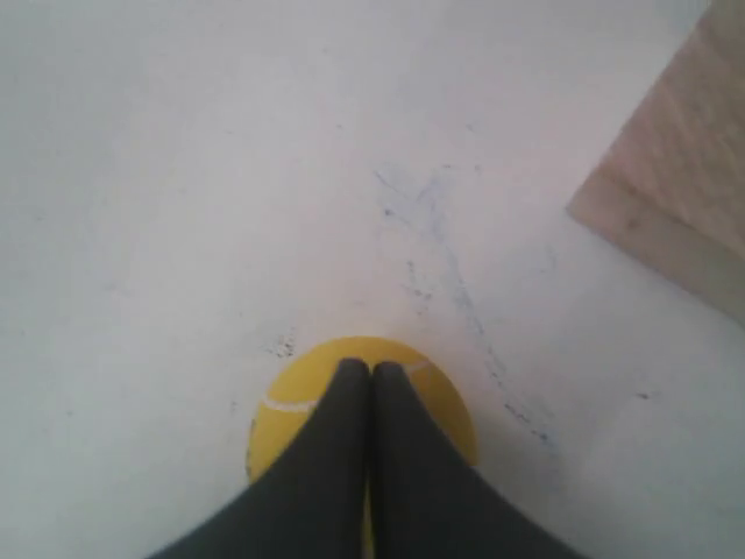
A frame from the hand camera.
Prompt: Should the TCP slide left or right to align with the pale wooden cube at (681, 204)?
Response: right

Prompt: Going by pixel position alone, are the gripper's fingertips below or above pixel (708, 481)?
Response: above

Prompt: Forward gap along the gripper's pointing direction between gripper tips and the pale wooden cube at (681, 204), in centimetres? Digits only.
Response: 0.9

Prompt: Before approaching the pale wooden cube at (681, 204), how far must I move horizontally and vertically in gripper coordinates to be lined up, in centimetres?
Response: right 6.2, then up 4.1

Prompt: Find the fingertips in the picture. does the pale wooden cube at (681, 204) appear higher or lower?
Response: higher

